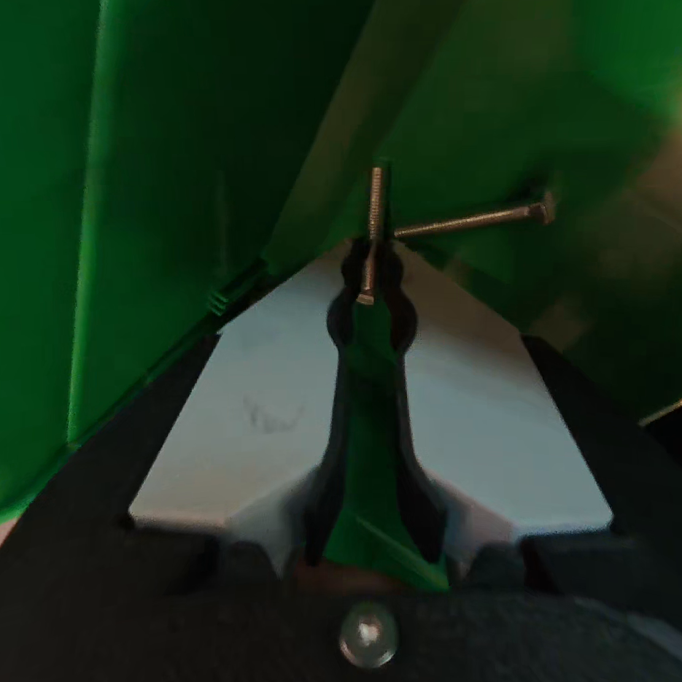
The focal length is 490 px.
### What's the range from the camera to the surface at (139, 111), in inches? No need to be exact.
I'd estimate 3in.

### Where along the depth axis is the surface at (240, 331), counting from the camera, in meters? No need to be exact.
Its depth is about 0.10m.

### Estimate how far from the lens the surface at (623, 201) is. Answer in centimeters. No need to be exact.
Roughly 11cm from the viewpoint.

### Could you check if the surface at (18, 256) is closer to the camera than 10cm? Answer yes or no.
yes

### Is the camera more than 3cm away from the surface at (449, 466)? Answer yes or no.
yes

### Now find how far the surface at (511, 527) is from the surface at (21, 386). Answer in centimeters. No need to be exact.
My estimate is 9cm.

